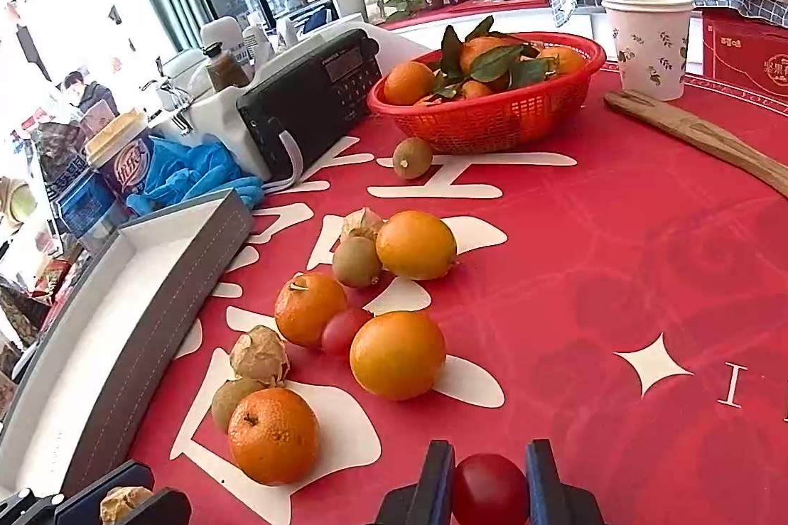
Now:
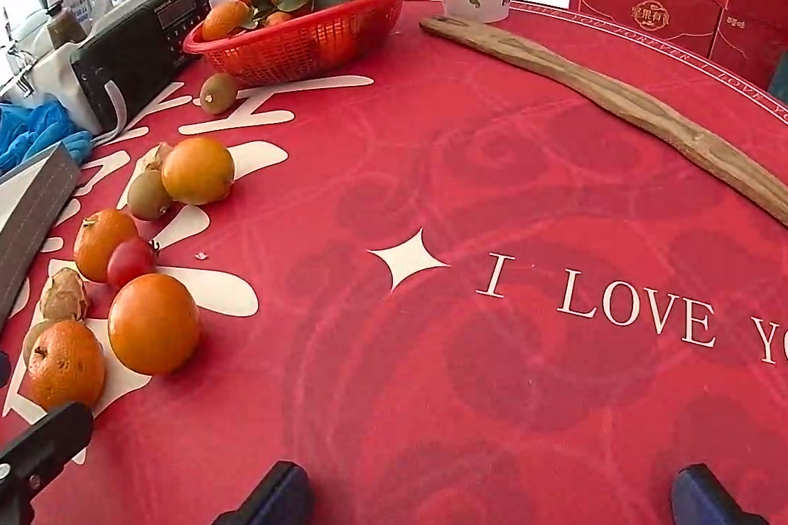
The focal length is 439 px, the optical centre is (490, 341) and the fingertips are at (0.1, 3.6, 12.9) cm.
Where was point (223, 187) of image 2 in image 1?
[445, 266]
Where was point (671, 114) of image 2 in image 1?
out of view
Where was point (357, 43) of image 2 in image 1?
[554, 120]
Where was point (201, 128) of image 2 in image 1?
[394, 193]
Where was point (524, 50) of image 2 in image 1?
[716, 138]
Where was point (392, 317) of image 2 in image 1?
[645, 425]
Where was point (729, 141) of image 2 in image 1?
out of view
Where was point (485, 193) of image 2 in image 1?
[713, 299]
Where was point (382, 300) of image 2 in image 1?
[634, 406]
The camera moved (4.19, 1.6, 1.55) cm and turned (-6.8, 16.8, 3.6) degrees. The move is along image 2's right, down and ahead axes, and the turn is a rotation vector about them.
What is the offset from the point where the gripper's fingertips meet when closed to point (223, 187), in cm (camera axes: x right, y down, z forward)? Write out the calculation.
Match in image 1: (445, 266)
Lens distortion: too large to triangulate
Estimated depth ~ 16.1 cm
Right of the camera ~ -11.9 cm
Down from the camera ~ -6.8 cm
From the fingertips = (right, down, depth) - fingertips = (-11.9, -6.8, 16.1) - (0.1, 3.6, 12.9) = (-12.0, -10.4, 3.2) cm
Between the fingers? no
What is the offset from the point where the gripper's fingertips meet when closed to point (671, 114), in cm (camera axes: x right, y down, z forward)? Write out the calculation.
Match in image 1: out of view, so can't triangulate
Estimated depth ~ 19.0 cm
Right of the camera ~ 9.3 cm
Down from the camera ~ -11.6 cm
From the fingertips = (right, down, depth) - fingertips = (9.3, -11.6, 19.0) - (0.1, 3.6, 12.9) = (9.2, -15.2, 6.1) cm
Between the fingers? no
